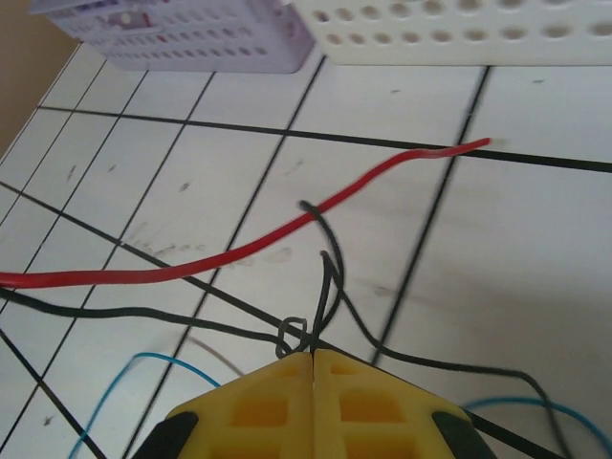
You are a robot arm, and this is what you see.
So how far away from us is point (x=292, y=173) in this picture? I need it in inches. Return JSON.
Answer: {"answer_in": 8.2}
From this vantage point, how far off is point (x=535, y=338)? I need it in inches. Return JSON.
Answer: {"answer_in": 4.9}
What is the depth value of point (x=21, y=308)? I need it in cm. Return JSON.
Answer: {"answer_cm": 28.8}
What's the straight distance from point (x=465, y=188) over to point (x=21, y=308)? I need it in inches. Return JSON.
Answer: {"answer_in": 12.7}
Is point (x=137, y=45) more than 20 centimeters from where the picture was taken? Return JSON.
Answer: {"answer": true}
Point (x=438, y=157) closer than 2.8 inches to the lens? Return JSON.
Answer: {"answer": false}
